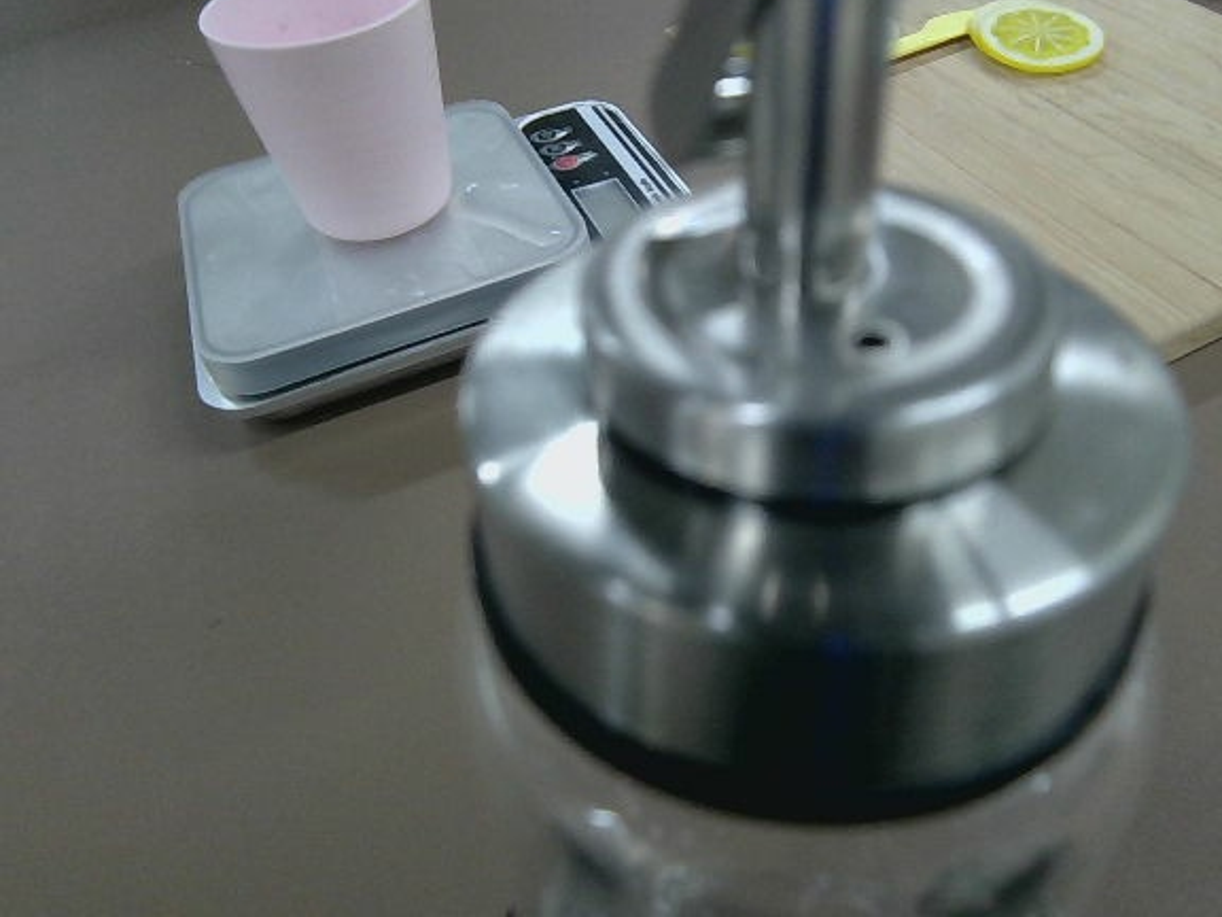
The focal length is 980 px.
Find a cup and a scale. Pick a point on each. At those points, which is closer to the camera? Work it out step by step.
Cup: at (323, 41), depth ≈ 30.7 cm
Scale: at (304, 317), depth ≈ 34.7 cm
Compare the depths: 30.7 < 34.7
Closer: cup
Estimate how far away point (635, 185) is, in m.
0.420
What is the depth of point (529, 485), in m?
0.177
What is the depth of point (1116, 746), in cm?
25.0
